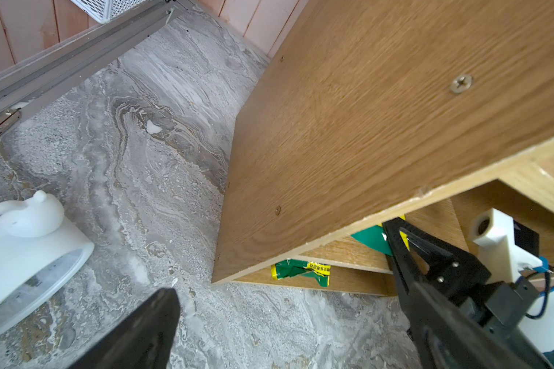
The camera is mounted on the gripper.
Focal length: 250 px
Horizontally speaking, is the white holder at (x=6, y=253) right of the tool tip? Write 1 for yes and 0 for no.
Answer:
0
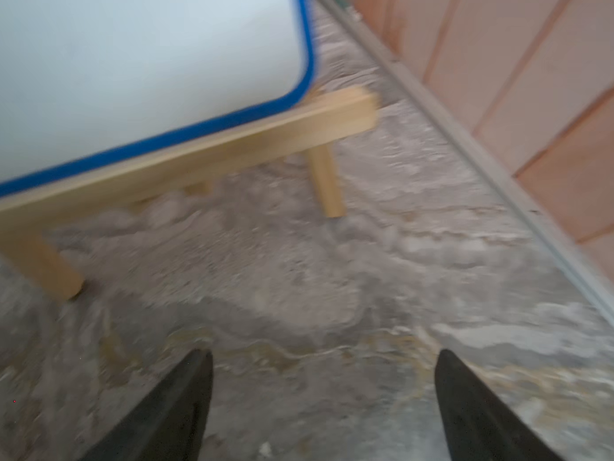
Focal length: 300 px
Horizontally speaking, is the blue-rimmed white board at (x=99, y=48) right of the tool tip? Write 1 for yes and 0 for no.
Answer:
0
